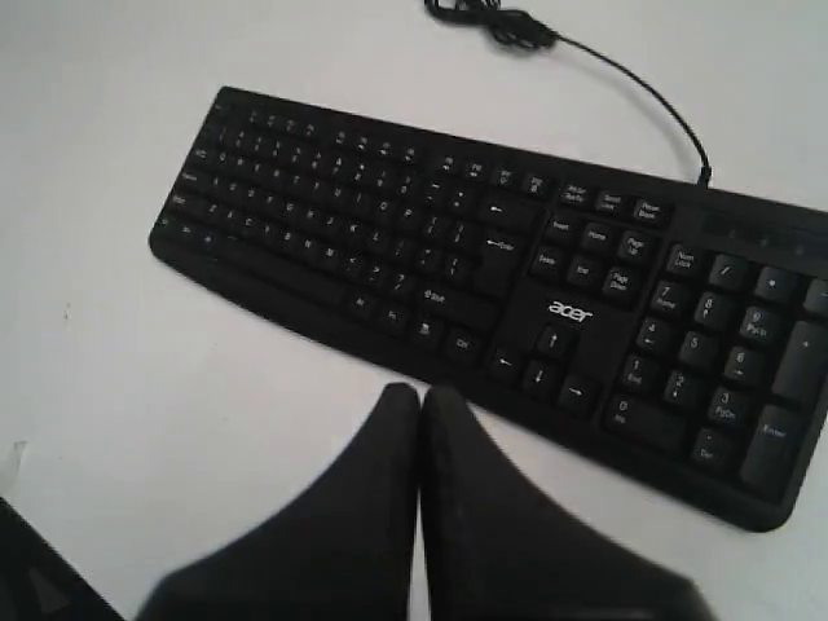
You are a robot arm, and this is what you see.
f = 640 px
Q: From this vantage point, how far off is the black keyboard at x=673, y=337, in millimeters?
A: 288 millimeters
